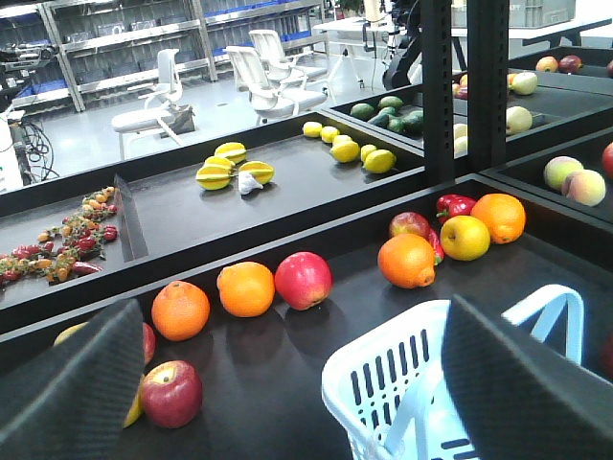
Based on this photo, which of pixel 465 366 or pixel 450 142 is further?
pixel 450 142

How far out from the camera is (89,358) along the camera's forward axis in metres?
0.09

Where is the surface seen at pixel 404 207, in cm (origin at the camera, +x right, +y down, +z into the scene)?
(21.7, -0.2, 95.4)

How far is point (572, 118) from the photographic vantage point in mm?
1211

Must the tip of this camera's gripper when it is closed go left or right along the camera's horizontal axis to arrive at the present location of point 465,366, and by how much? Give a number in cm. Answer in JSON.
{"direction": "right", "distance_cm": 3.9}

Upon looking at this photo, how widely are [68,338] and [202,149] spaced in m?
1.50

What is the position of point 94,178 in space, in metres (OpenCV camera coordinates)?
(-0.616, -0.091, 1.455)

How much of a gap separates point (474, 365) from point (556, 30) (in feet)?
9.79

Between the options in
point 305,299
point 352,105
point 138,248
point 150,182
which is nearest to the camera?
point 305,299

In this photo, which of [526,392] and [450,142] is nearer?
[526,392]

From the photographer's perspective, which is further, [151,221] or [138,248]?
[151,221]

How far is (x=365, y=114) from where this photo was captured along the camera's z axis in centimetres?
165.1

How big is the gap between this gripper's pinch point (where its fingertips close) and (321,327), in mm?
652

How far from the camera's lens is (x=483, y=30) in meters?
0.94

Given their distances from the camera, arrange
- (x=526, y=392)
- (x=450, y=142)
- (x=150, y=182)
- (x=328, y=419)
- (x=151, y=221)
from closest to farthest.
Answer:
(x=526, y=392), (x=328, y=419), (x=450, y=142), (x=151, y=221), (x=150, y=182)

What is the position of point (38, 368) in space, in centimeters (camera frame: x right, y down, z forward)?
(-4.5, 2.8, 8.3)

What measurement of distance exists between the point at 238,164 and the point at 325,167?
30.2cm

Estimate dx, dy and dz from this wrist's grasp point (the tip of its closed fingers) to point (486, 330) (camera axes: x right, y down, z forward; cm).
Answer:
(3.9, -0.5, -2.1)

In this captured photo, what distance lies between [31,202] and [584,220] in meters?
1.41

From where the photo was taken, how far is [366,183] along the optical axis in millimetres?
1226

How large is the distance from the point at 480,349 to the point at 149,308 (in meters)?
0.77

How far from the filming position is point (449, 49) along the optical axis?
899mm

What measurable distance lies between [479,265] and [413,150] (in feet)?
1.46

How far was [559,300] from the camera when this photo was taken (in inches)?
15.73

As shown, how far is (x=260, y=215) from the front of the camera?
115.2cm

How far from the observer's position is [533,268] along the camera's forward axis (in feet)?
2.62

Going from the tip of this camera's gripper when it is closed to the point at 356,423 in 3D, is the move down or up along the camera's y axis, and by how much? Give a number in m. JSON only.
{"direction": "down", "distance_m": 0.151}
